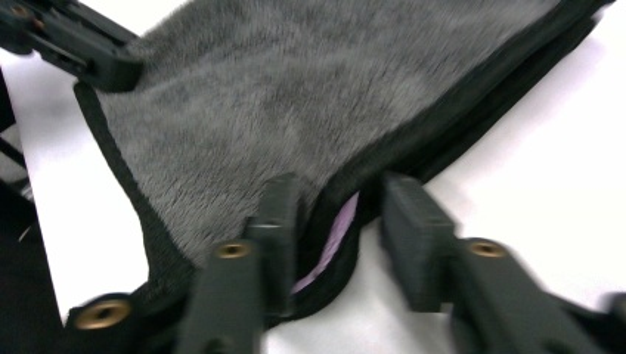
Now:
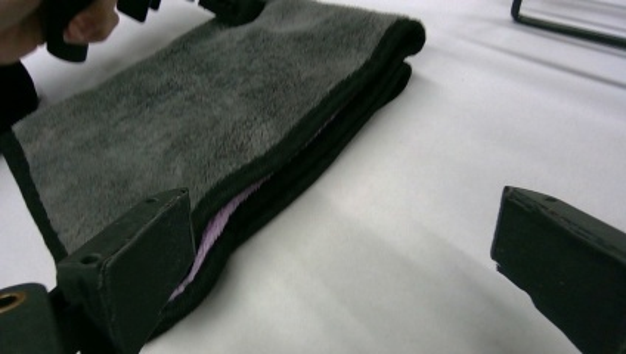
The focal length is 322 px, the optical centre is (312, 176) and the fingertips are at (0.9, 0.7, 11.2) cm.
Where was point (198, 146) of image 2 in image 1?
[321, 101]
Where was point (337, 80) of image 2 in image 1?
[514, 26]
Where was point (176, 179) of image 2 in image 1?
[290, 142]
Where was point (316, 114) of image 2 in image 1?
[489, 67]
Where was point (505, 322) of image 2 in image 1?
out of view
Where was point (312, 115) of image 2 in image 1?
[483, 69]
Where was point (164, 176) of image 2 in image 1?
[273, 137]
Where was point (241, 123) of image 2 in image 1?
[379, 72]
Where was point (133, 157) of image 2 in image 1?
[223, 110]
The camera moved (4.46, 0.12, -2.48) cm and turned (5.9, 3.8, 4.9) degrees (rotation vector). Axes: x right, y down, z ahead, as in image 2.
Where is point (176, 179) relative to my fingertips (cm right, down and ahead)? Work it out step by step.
Same point in image 1: (290, 142)
Lens distortion: small
Without the rotation = (290, 142) rotated by (-5.9, -3.8, -4.9) degrees = (267, 178)
Disparity in x = 267 − 176 = 91 px
Pixels from centre = 267 − 312 = -45 px
Depth = (focal length × move right − pixels from centre × move ahead) / disparity = (322 × 4.46 − (-45) × (-2.48)) / 91 = (1436.12 − 111.6) / 91 = 1324.52 / 91 = 14.6 cm
Right of the camera = (x − centre x) × depth / focal length = (176 − 312) × 14.6 / 322 = -6.2 cm
Down from the camera = (y − centre y) × depth / focal length = (179 − 176) × 14.6 / 322 = 0.1 cm
Offset = (right, down, depth) − fingertips = (-6.2, 0.1, 14.6) − (0.9, 0.7, 11.2) = (-7.1, -0.6, 3.4) cm
Would closing now pinch that exact spot? no
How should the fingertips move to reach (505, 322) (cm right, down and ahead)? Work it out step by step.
Same point in image 1: out of view, so can't triangulate
Depth by eye ≈ 10.7 cm
Right of the camera = (x − centre x) × depth / focal length = (505 − 312) × 10.7 / 322 = 6.4 cm
Down from the camera = (y − centre y) × depth / focal length = (322 − 176) × 10.7 / 322 = 4.9 cm
Offset = (right, down, depth) − fingertips = (6.4, 4.9, 10.7) − (0.9, 0.7, 11.2) = (5.5, 4.2, -0.5) cm
Would closing now pinch that exact spot? no
